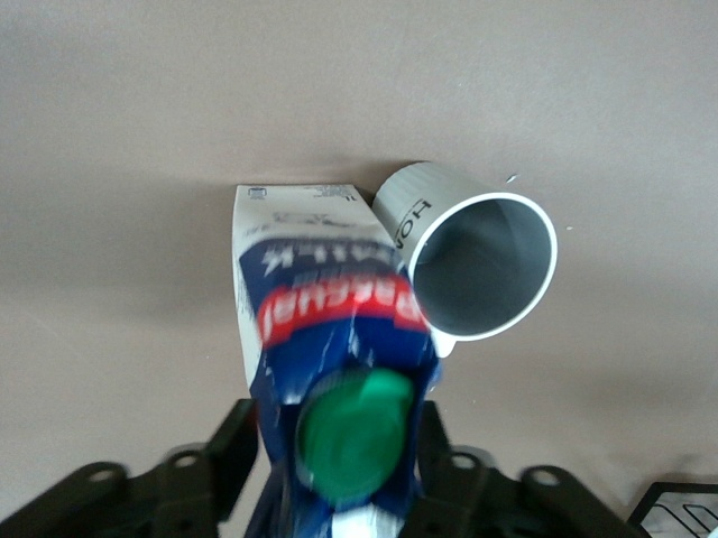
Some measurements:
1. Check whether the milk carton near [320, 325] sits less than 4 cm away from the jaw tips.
no
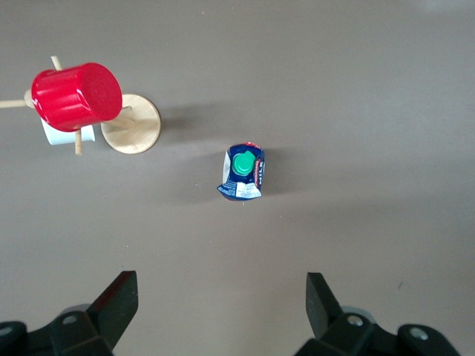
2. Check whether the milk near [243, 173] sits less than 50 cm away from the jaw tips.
yes
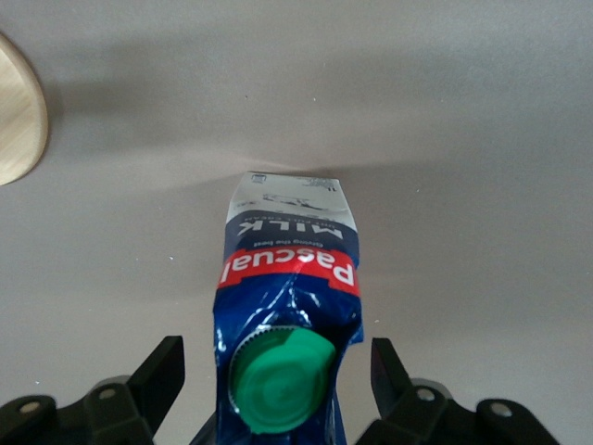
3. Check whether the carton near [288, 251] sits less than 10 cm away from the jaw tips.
yes
